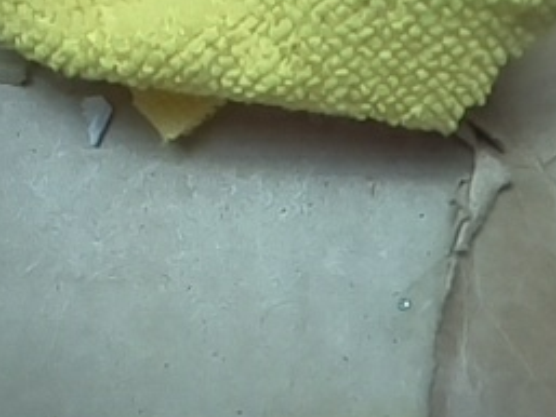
Which object, the point at (x=461, y=65) or the point at (x=290, y=383), has more distance to the camera?
[A] the point at (x=461, y=65) [B] the point at (x=290, y=383)
=> B
Which object, the point at (x=252, y=33) or the point at (x=301, y=335), has more distance to the camera?
[A] the point at (x=252, y=33) [B] the point at (x=301, y=335)
=> B
Between the point at (x=308, y=381) and the point at (x=115, y=212), how far is it?
[A] 94 millimetres [B] 45 millimetres
=> B
